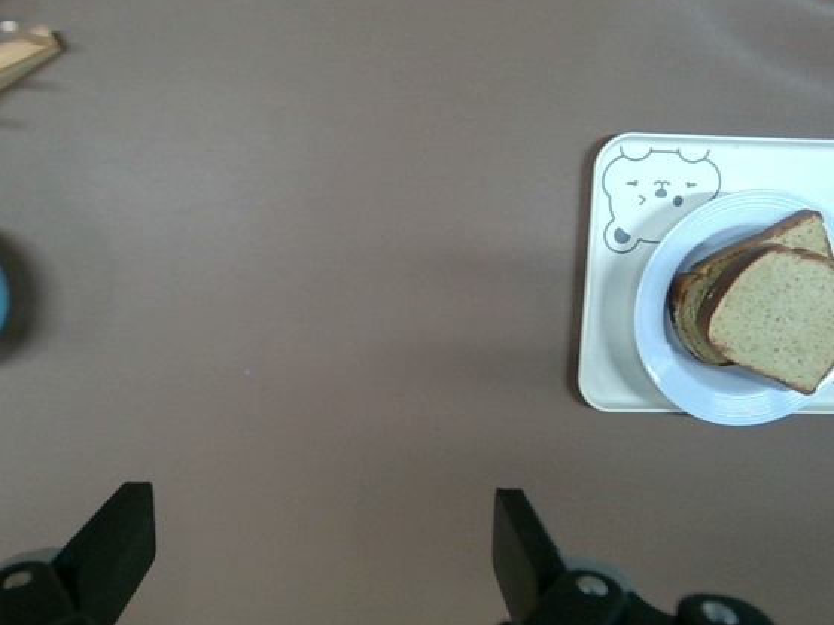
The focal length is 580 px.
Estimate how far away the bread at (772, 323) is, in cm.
49.9
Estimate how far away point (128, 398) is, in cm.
55.5
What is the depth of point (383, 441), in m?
0.569
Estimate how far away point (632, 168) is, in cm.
54.2
